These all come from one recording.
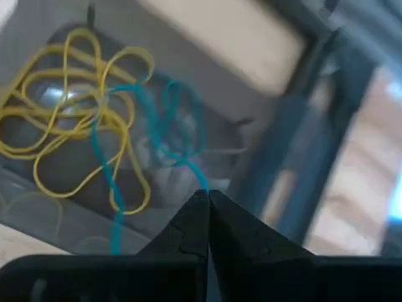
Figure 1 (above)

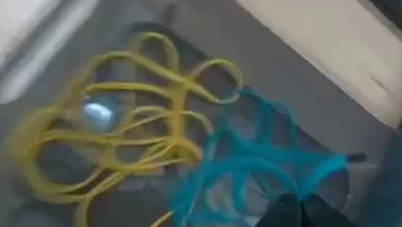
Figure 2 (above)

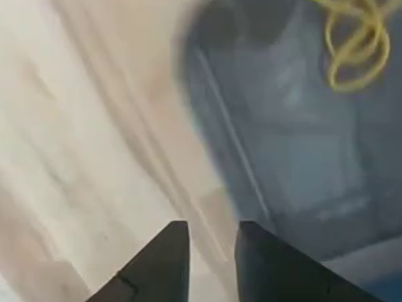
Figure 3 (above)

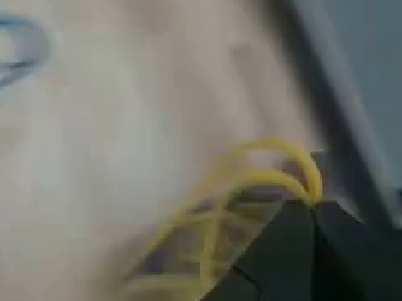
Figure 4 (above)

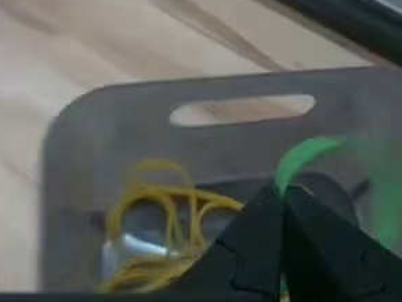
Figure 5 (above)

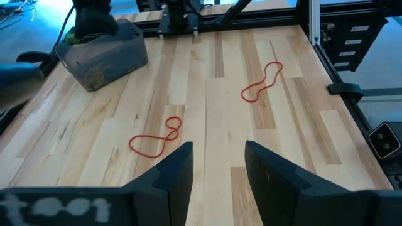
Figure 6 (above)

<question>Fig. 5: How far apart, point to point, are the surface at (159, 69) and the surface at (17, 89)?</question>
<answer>0.075 meters.</answer>
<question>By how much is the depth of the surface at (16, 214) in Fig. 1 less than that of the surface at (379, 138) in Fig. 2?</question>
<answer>0.094 meters.</answer>
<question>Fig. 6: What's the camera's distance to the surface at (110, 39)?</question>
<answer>0.553 meters.</answer>
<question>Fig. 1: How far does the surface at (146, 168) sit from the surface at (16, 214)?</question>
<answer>0.097 meters.</answer>
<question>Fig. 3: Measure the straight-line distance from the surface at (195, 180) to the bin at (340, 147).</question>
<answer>0.082 meters.</answer>
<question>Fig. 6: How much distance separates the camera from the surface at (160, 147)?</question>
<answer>0.379 meters.</answer>
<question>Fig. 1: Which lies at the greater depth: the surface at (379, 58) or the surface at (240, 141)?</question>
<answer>The surface at (379, 58).</answer>
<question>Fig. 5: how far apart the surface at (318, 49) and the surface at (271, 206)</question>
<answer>0.198 meters.</answer>
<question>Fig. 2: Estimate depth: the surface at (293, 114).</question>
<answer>0.256 meters.</answer>
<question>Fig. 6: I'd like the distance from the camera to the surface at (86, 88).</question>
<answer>0.489 meters.</answer>
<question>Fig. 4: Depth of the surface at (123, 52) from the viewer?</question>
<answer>0.364 meters.</answer>
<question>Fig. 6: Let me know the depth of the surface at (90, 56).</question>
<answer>0.543 meters.</answer>
